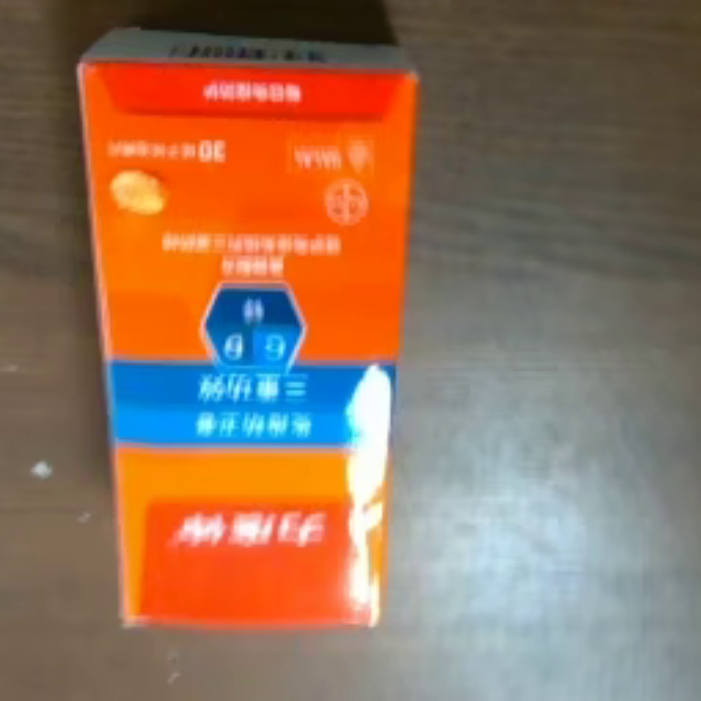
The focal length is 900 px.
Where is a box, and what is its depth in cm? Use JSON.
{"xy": [246, 133], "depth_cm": 18.2}
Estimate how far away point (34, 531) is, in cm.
26.2
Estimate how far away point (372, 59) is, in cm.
19.1
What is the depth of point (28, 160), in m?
0.220
